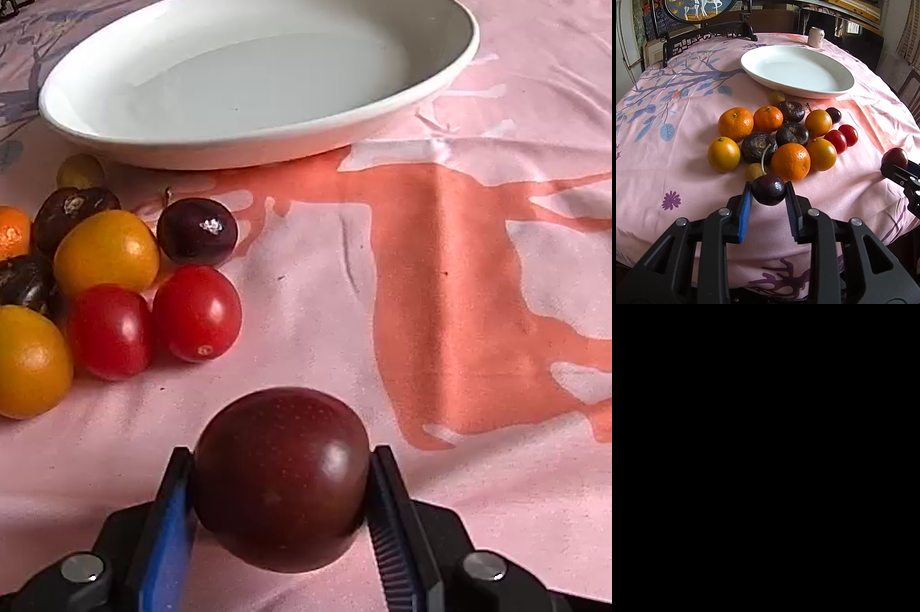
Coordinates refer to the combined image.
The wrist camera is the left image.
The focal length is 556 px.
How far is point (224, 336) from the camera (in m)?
0.171
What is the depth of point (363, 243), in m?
0.208
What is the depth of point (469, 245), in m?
0.197
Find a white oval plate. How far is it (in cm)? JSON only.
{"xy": [257, 69], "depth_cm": 31.2}
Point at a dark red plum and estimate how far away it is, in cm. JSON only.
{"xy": [280, 477], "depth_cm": 10.0}
